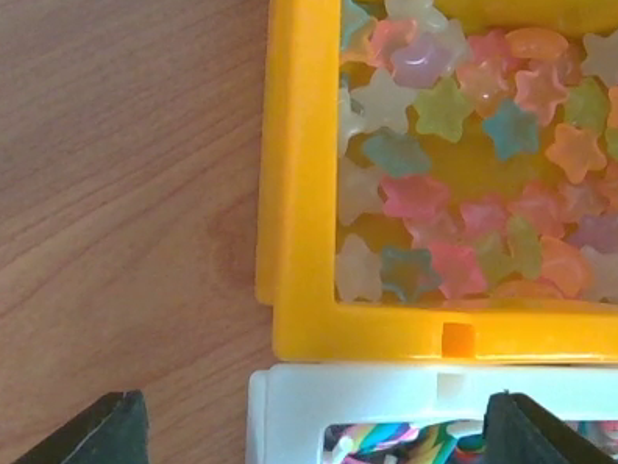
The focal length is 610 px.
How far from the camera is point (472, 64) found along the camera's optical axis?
0.203 metres

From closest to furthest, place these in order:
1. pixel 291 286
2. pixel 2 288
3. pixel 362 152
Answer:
pixel 291 286 → pixel 2 288 → pixel 362 152

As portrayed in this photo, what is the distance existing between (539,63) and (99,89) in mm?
146

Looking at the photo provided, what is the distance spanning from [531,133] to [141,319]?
5.56 inches

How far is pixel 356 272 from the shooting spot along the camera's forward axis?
18.9cm

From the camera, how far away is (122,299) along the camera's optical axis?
17.7cm

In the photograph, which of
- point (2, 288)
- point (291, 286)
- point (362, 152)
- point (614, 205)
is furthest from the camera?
point (614, 205)

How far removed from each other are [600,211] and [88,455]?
0.191 metres

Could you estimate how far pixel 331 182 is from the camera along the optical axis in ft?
0.370

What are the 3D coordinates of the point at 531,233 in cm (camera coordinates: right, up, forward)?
(7.4, 0.0, 20.2)

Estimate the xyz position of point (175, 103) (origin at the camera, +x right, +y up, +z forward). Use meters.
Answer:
(-0.041, 0.039, 0.186)

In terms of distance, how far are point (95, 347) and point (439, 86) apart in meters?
0.133

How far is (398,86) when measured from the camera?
19.3 centimetres

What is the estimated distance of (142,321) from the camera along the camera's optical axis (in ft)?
0.585

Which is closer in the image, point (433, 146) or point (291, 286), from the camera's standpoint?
point (291, 286)

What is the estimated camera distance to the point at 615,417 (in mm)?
126

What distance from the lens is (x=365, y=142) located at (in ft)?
0.623

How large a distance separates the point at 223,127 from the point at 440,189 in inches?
2.80

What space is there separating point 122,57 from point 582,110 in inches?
6.16

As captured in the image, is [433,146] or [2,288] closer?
[2,288]

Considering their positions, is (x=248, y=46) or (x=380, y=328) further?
(x=248, y=46)

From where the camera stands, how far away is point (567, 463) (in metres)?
0.068

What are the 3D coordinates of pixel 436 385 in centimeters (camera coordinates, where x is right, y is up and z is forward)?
(2.4, -2.9, 11.6)
